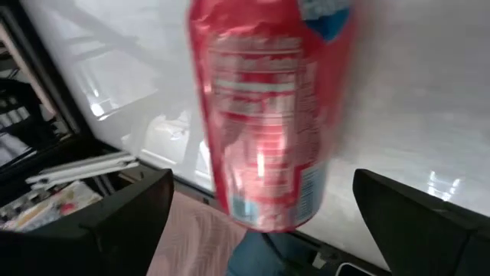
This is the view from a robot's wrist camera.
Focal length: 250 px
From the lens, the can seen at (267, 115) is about 86 mm away.
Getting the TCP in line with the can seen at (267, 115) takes 2 mm to the left and 33 mm up.
